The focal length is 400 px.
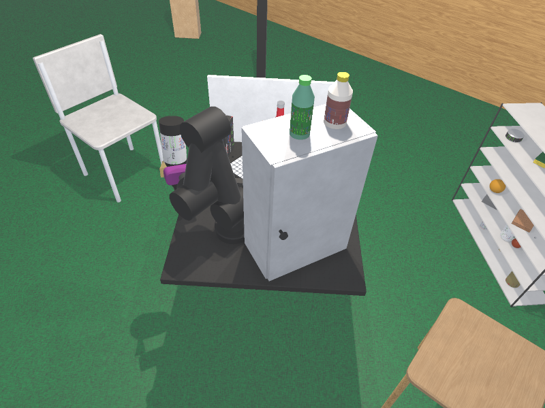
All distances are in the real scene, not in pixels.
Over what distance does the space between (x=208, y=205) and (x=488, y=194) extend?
5.835 feet

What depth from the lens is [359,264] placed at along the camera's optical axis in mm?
1418

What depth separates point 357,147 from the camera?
1086 millimetres

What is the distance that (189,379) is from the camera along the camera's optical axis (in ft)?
5.999

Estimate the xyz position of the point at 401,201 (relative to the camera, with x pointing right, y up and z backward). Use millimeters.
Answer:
(870, 16, -2677)

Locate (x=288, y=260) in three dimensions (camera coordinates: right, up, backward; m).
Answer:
(0.053, -0.187, -1.319)

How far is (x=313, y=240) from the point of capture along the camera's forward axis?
51.51 inches

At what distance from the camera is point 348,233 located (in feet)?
4.569

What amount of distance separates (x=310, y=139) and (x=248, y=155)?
0.582ft

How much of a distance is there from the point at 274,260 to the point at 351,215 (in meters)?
0.294

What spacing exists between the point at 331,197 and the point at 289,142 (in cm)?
23.6

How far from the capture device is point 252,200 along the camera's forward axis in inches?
47.95

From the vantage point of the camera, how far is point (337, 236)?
53.88 inches

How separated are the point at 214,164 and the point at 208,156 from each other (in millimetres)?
42

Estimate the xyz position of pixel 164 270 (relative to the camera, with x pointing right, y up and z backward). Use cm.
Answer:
(-37.3, -23.0, -137.3)

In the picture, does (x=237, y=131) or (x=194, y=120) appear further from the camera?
(x=237, y=131)

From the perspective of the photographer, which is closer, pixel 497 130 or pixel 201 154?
pixel 201 154

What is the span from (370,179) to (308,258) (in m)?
1.600

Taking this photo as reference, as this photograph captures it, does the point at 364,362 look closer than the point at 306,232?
No

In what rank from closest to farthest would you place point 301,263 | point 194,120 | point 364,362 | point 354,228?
point 194,120 < point 301,263 < point 354,228 < point 364,362

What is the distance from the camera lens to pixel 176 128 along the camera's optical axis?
1.404 meters

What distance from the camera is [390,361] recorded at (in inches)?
75.60

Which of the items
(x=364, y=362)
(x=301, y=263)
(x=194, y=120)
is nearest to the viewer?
(x=194, y=120)
